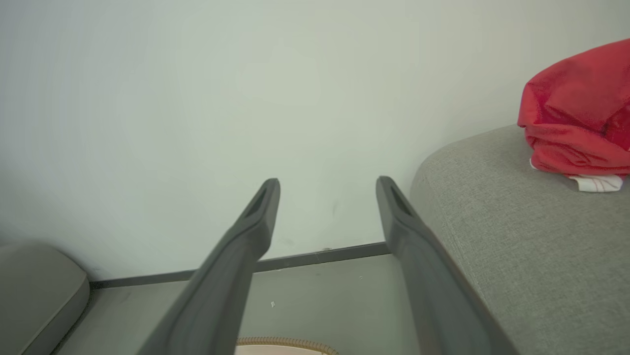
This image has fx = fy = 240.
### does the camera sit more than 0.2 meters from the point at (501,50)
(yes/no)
yes

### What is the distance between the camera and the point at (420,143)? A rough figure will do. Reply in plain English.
Along the camera's viewing axis, the point at (420,143) is 0.45 meters out.

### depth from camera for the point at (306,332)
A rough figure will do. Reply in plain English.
As far as I can tell, the point at (306,332) is 0.56 meters from the camera.

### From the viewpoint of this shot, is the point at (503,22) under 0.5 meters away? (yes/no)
yes

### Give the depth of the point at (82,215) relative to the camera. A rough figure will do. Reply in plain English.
Looking through the camera, the point at (82,215) is about 0.74 meters away.

